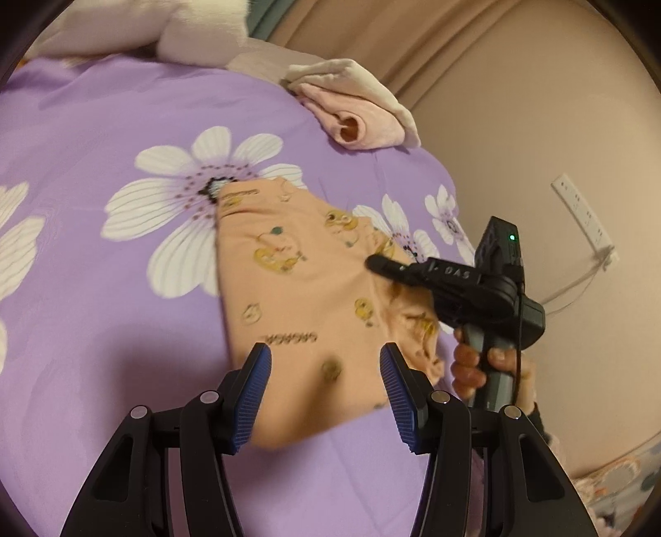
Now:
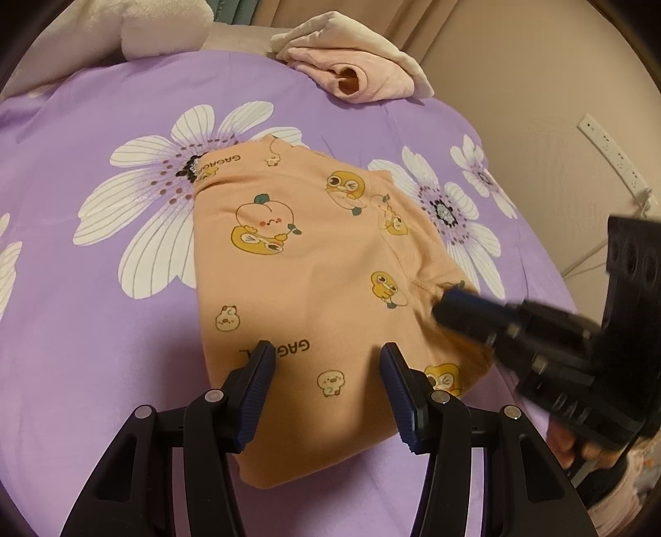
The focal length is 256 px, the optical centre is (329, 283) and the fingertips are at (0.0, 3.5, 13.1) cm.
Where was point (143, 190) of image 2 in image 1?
[170, 201]
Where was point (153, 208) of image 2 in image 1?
[178, 220]
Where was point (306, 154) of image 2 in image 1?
[309, 196]
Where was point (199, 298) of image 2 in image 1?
[224, 304]
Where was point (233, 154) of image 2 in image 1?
[253, 187]
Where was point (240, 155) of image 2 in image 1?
[258, 189]
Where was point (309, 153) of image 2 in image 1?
[311, 196]
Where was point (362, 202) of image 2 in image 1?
[353, 237]
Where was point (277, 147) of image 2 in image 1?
[287, 187]
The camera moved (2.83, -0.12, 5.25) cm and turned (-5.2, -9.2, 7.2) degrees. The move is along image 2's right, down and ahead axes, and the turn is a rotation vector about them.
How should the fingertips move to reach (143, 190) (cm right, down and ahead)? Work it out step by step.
Same point in image 1: (170, 201)
Lens distortion: too large to triangulate
Depth by eye ~ 16.5 cm
Right of the camera ~ -15.8 cm
Down from the camera ~ -8.0 cm
Offset = (right, down, depth) - fingertips = (-15.8, -8.0, 16.5) - (0.0, 3.5, 13.1) = (-15.8, -11.5, 3.4) cm
Between the fingers? no
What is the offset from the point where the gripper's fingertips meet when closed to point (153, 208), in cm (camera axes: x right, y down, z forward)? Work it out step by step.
Same point in image 1: (178, 220)
Lens distortion: too large to triangulate
Depth by eye ~ 16.1 cm
Right of the camera ~ -14.0 cm
Down from the camera ~ -6.0 cm
Offset = (right, down, depth) - fingertips = (-14.0, -6.0, 16.1) - (0.0, 3.5, 13.1) = (-14.0, -9.5, 3.0) cm
Between the fingers? no
